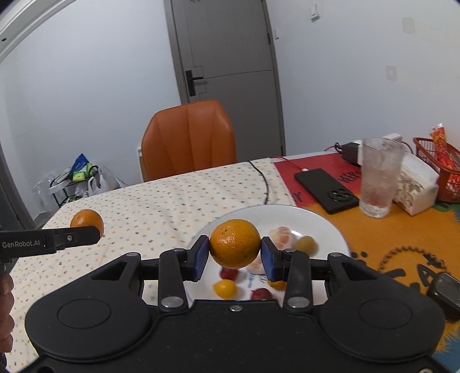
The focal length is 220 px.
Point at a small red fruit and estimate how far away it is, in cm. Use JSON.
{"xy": [226, 273], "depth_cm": 25.0}
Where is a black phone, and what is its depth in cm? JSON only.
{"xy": [333, 196], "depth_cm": 38.0}
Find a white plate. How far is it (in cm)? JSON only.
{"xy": [302, 222], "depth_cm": 30.3}
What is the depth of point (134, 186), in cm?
59.4
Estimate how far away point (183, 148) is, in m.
1.067
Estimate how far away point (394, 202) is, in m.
0.343
